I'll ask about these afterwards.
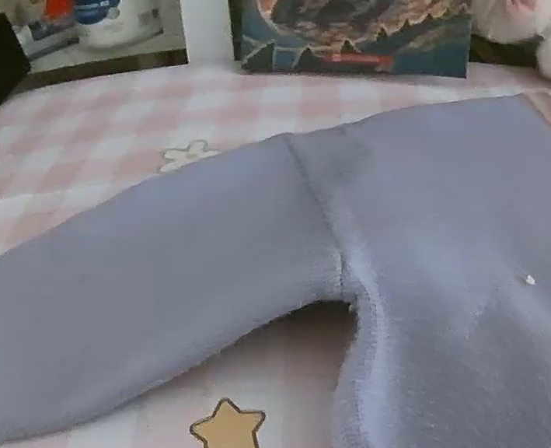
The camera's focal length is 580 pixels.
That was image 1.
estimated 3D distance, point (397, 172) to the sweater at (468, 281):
76 millimetres
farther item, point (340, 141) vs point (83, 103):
Point (83, 103)
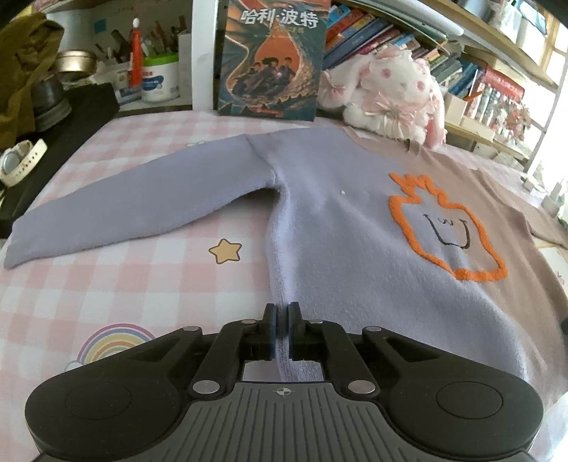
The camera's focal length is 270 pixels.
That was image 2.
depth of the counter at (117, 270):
175 millimetres
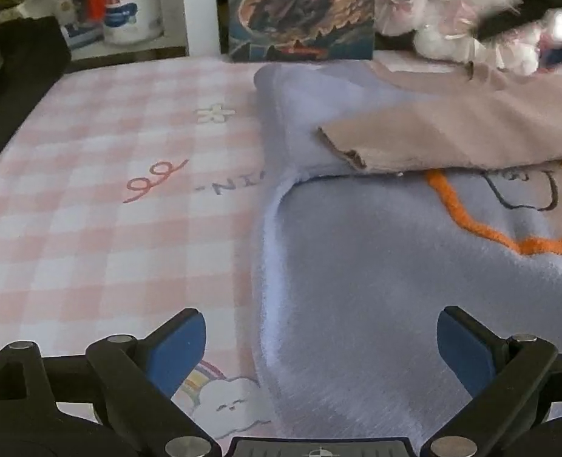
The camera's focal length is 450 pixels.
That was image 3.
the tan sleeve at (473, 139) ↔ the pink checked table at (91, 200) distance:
296 millimetres
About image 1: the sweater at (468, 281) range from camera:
213 millimetres
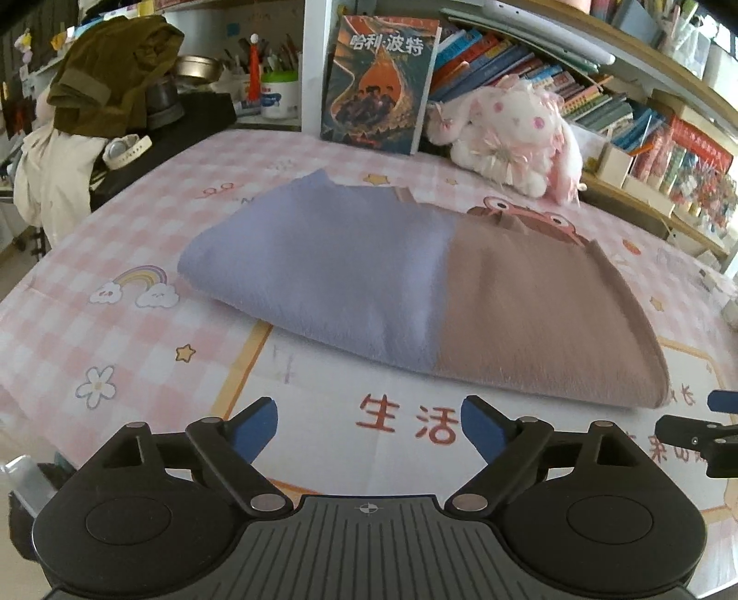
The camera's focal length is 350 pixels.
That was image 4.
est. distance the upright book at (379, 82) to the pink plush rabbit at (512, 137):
216 millimetres
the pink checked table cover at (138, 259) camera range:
282 millimetres
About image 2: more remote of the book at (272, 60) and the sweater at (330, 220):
The book
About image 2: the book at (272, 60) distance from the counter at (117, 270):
370 millimetres
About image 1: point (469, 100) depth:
336 millimetres
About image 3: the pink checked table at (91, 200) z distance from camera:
312 millimetres
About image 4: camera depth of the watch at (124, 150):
397 millimetres
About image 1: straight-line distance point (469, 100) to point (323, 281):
188 millimetres
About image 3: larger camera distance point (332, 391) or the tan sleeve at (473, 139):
The tan sleeve at (473, 139)
